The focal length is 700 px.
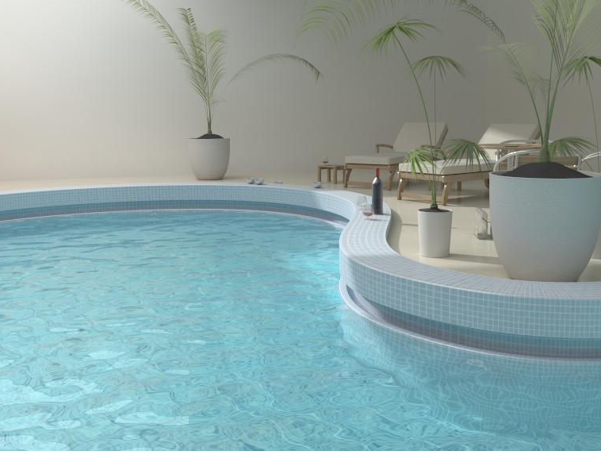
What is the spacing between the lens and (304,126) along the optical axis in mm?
12323

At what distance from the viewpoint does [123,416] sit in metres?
3.05

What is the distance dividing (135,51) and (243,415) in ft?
31.0

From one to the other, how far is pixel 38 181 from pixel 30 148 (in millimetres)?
593

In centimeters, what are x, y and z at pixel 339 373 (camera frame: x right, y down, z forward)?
(19, 73, 352)

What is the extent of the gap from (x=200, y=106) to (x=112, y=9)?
207 centimetres

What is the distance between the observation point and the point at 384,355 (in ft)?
12.4

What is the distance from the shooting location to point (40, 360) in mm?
3759

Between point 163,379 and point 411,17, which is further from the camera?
point 411,17

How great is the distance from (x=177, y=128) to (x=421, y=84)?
4505 mm

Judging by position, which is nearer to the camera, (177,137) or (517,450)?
(517,450)

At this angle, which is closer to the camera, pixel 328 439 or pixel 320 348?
pixel 328 439

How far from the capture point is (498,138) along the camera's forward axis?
28.9 ft

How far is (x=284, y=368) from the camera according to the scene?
3.59m

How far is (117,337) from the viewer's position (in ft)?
13.5

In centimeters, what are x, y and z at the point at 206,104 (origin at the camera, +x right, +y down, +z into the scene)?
(-148, -190, 1097)

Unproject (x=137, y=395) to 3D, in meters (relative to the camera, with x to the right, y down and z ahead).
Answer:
(-0.75, 0.78, 3.27)

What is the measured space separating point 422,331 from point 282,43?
8784 mm

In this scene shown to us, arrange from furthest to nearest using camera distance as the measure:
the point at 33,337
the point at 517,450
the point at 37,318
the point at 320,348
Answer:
the point at 37,318, the point at 33,337, the point at 320,348, the point at 517,450

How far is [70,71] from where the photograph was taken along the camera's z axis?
11.2 m

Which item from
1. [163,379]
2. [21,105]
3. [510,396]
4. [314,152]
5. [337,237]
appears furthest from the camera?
[314,152]

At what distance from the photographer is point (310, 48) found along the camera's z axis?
12.1 metres

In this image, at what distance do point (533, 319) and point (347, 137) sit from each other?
30.1 feet
